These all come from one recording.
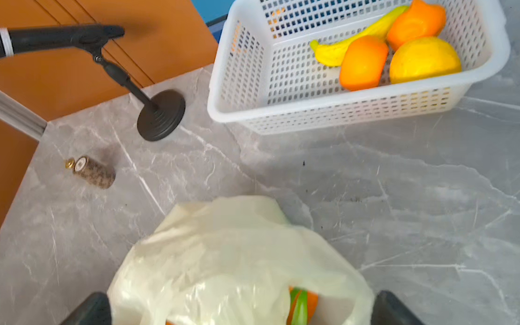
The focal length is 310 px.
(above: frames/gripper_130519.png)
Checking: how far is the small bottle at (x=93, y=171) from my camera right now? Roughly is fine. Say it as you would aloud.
fifty-eight centimetres
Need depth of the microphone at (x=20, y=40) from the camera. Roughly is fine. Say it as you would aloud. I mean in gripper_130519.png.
forty-two centimetres
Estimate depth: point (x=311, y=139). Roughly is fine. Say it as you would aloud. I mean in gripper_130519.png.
forty-eight centimetres
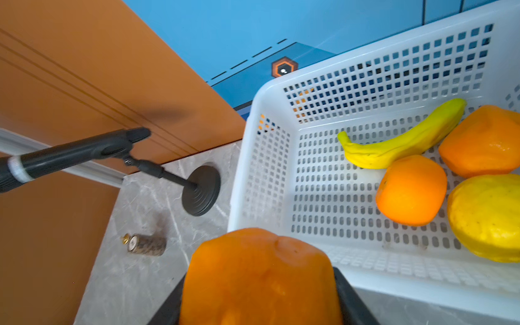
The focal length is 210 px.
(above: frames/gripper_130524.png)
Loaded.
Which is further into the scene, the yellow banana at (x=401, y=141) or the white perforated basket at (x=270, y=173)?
the white perforated basket
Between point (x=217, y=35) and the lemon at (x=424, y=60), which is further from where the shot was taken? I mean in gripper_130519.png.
point (x=217, y=35)
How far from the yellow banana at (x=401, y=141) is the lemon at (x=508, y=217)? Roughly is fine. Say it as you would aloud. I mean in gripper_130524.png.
twelve centimetres
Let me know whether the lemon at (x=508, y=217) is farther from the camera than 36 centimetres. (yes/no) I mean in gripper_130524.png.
no
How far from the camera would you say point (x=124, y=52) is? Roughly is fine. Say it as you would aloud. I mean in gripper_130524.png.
thirty-three centimetres
